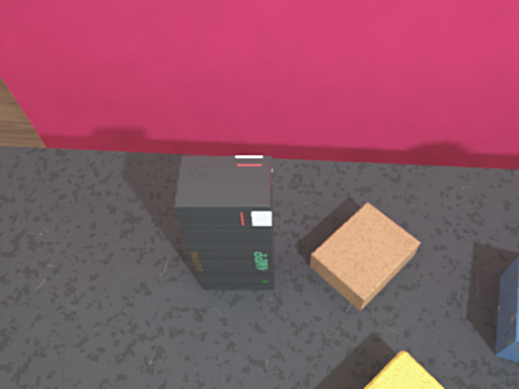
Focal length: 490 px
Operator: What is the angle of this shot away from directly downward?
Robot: 34°
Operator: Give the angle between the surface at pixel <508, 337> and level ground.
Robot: 90°
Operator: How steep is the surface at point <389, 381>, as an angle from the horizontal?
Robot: 0°
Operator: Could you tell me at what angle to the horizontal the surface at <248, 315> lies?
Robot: 0°
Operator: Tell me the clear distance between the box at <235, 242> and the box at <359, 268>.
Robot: 0.03 m
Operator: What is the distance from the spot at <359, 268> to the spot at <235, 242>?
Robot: 0.11 m
